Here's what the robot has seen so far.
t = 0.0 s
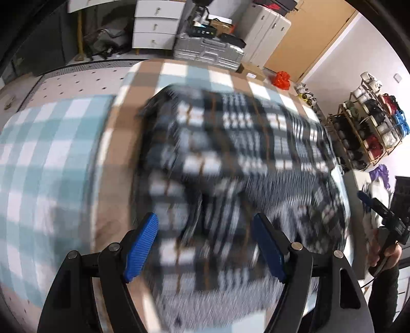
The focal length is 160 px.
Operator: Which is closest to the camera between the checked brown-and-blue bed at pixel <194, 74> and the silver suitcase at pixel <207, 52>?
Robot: Closer: the checked brown-and-blue bed
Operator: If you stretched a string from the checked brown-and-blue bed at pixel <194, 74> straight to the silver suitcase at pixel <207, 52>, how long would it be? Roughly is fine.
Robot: About 737 millimetres apart.
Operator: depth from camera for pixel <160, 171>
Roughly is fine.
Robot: The camera is 170 millimetres from pixel <160, 171>.
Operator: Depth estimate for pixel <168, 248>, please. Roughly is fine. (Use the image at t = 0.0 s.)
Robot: Close to 141 millimetres.
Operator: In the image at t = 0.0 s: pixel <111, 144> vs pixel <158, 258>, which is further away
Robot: Pixel <111, 144>, by depth.
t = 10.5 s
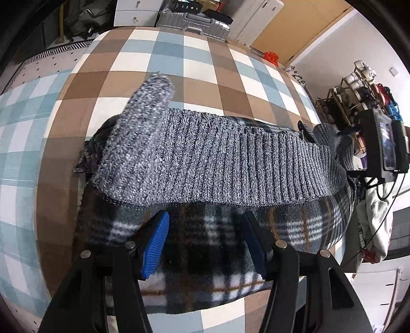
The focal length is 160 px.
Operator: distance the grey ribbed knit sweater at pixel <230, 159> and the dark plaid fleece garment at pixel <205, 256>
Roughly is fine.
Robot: roughly 75 millimetres
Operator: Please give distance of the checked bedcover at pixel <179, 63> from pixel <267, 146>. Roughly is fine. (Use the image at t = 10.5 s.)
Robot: Best guess: 206 millimetres.
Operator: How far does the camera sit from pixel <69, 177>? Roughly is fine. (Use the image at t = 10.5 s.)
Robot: Pixel <69, 177> sits about 122 millimetres away.
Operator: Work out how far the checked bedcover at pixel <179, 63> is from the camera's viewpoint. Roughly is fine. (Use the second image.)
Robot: Close to 216 millimetres.
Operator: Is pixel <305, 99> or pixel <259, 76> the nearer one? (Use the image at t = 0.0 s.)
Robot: Pixel <259, 76> is closer to the camera.
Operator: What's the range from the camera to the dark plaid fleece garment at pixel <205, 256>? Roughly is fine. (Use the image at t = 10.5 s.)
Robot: Close to 96 millimetres.
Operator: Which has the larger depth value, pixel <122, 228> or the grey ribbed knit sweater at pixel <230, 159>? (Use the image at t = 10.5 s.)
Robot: Farther: the grey ribbed knit sweater at pixel <230, 159>
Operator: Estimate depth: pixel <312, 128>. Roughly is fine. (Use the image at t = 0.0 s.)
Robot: The camera is 265 millimetres from pixel <312, 128>.
